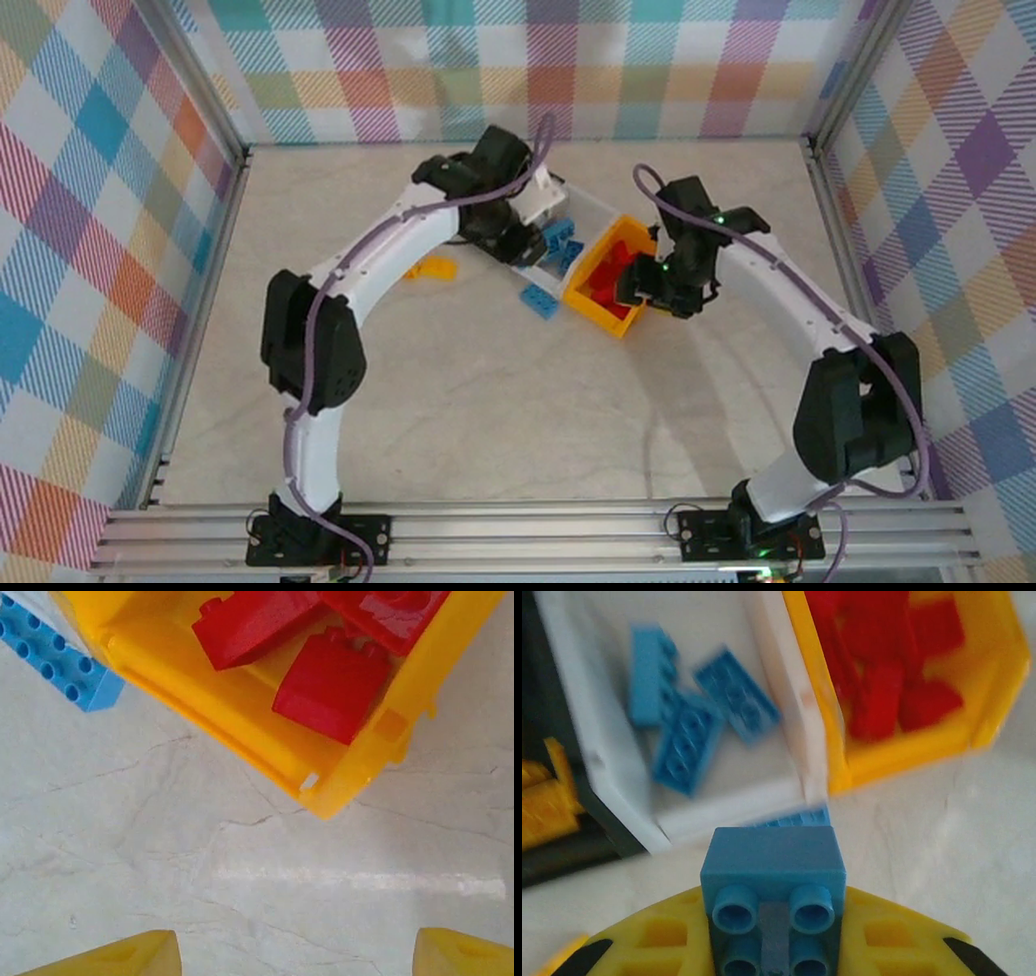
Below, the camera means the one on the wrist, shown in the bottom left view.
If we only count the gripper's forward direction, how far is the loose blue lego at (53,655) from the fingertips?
~14.8cm
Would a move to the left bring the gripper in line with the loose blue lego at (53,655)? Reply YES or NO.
YES
